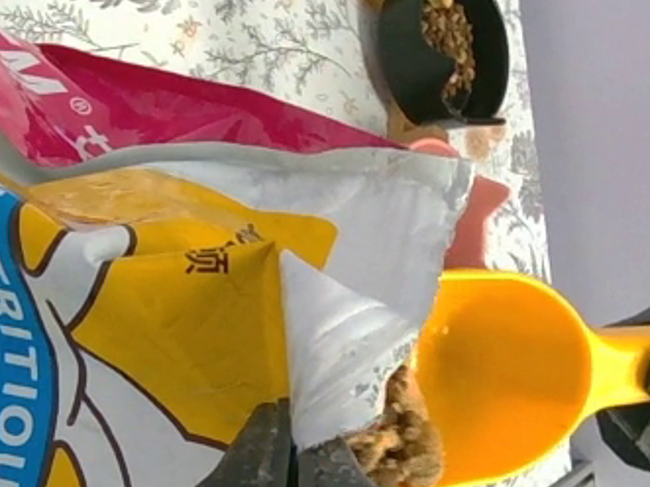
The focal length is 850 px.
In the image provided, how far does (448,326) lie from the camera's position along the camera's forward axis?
24.4 cm

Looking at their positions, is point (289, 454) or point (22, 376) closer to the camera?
point (289, 454)

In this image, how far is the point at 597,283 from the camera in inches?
34.23

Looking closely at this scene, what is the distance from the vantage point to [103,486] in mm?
161

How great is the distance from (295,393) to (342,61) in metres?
0.526

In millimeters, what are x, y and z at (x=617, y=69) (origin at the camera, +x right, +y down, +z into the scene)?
(279, -164, 828)

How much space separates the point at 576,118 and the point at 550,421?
2.208 ft

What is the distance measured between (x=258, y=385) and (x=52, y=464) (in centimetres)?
4.7

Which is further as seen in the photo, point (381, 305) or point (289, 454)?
point (381, 305)

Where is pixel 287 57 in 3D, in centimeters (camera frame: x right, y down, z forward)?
(-2.6, -12.6, 59.2)

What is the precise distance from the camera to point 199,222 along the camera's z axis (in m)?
0.177

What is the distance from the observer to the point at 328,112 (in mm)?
619

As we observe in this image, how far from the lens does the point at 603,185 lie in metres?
0.852

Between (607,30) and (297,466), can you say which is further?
(607,30)

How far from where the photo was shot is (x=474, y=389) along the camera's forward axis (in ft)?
0.800

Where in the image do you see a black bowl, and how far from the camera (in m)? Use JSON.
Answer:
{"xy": [407, 59], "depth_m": 0.644}

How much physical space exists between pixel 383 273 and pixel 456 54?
553mm

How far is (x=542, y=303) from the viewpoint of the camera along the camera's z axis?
0.770ft
